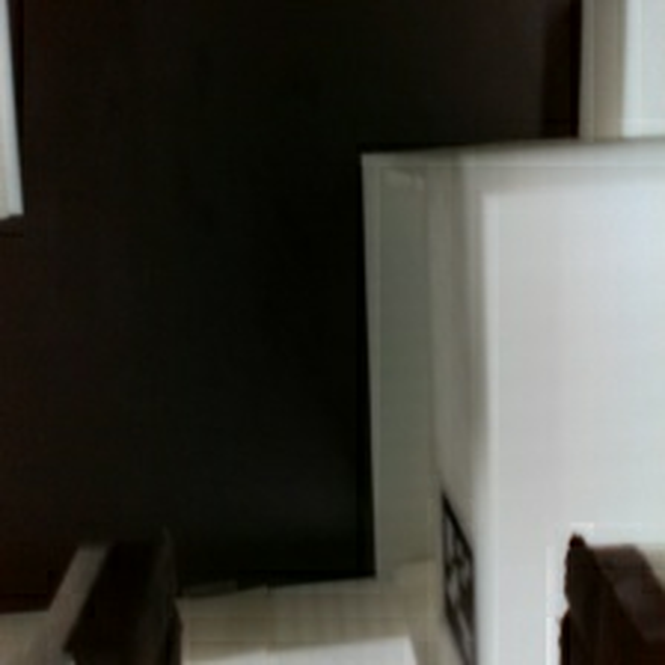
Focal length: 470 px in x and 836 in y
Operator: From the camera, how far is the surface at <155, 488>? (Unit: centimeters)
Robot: 21.3
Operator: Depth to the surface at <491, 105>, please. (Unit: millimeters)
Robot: 212
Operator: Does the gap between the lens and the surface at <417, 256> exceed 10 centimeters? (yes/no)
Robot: Yes
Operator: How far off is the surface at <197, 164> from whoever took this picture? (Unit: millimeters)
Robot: 200
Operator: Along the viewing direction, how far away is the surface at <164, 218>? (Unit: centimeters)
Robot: 20.1
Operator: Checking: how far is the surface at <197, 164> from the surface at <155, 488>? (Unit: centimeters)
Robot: 8.4
